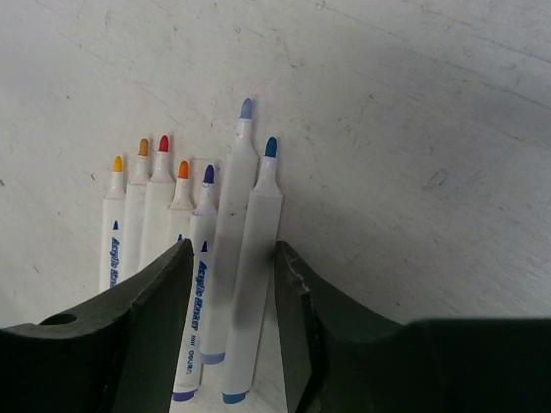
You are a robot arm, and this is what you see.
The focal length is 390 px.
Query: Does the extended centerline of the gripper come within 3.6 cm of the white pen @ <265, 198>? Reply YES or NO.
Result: YES
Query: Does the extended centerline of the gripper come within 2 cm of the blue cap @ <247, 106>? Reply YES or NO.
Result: NO
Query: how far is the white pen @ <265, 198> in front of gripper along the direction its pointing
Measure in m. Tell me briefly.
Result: The along-axis distance from the fingertips to the white pen @ <265, 198> works out to 0.017 m.
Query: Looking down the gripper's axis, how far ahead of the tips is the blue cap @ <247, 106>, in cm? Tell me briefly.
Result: To be level with the blue cap @ <247, 106>, the gripper must still advance 4.2 cm.
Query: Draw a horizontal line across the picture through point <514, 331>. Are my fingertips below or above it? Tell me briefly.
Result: In the picture, the fingertips are above point <514, 331>.
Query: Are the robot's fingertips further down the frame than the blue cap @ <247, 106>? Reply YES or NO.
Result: YES.
